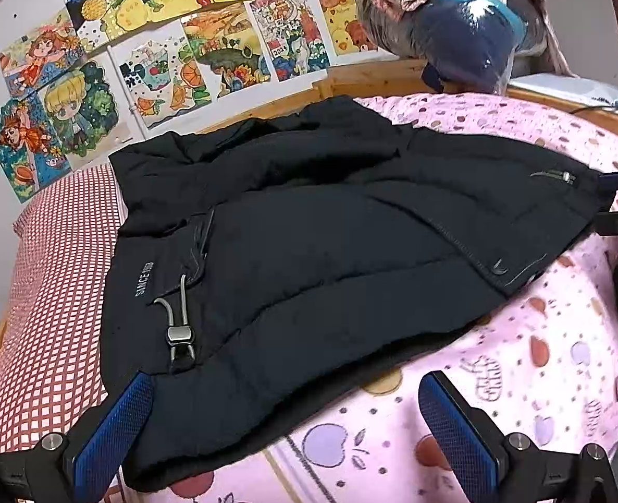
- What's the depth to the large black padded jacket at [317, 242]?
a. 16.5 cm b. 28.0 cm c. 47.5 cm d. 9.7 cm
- a
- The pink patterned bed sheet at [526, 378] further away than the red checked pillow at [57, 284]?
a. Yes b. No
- b
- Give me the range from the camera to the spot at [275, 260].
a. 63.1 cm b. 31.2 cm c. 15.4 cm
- c
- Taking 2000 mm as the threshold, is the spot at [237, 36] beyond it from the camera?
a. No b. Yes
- a
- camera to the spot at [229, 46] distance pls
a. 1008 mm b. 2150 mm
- a
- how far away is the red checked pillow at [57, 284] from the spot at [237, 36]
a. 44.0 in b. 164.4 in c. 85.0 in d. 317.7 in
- a
